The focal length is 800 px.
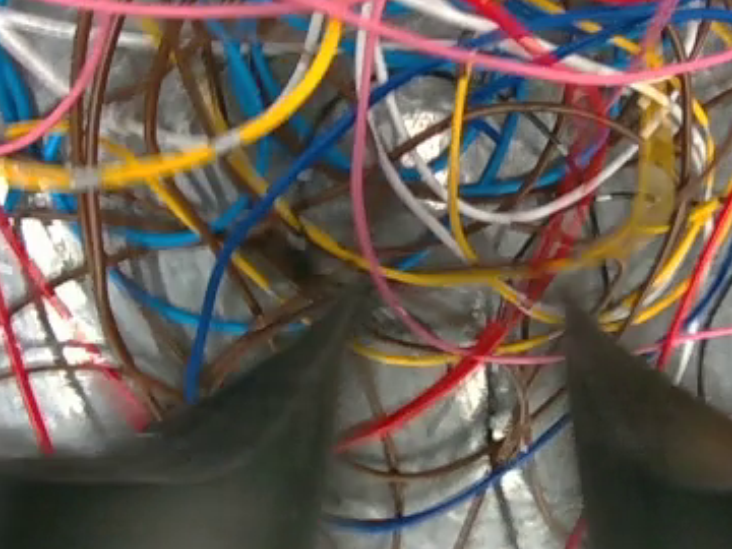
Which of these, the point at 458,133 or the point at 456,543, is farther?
the point at 456,543

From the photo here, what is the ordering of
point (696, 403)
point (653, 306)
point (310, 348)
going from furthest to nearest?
point (653, 306) > point (310, 348) > point (696, 403)

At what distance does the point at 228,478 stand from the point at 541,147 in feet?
0.327

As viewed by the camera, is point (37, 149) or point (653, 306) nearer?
point (37, 149)

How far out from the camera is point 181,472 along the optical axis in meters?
0.068

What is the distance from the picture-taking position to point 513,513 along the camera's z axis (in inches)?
7.08

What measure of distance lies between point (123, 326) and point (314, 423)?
5.2 centimetres

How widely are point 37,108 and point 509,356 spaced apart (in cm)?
9.9

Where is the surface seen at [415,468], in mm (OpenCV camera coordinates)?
(11, 41, 173)

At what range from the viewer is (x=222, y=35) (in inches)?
5.54

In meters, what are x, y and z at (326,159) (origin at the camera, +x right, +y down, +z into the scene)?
(-0.007, -0.021, 0.148)

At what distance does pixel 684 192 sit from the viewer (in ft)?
0.518

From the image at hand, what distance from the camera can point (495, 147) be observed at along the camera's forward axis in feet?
0.503

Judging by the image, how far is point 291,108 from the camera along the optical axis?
5.57 inches

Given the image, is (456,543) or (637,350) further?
(456,543)

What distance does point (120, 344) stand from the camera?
153 millimetres

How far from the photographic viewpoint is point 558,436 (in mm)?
176

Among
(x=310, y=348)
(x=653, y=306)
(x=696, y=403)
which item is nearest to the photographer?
(x=696, y=403)

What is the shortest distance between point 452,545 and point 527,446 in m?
0.028

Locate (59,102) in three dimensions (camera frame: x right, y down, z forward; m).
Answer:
(-0.053, -0.030, 0.143)

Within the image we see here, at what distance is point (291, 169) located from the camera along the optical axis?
0.144m

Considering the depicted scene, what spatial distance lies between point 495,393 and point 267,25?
8.8cm

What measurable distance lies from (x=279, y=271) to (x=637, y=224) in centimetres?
7.3
